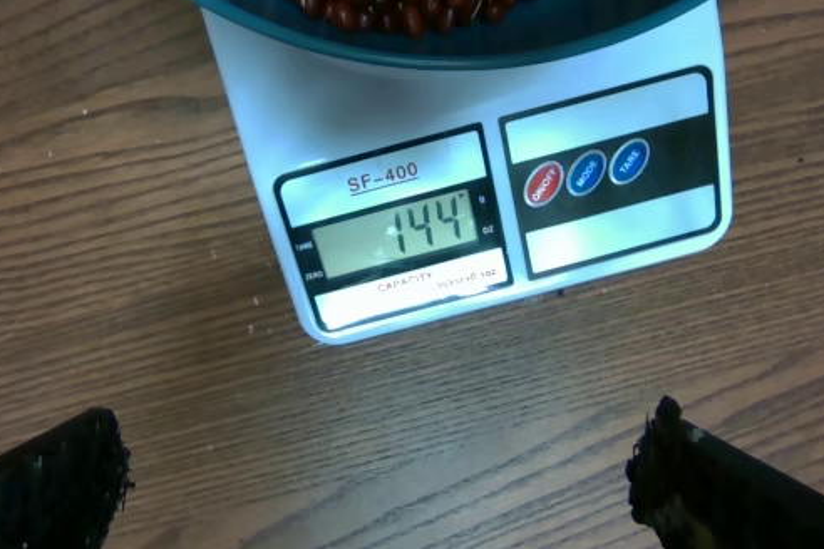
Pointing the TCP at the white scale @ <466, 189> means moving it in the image up.
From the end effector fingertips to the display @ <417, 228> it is 9 centimetres.
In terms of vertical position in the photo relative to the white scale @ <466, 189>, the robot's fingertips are further down.
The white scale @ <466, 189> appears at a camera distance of 18 centimetres.
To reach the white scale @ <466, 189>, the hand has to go right.
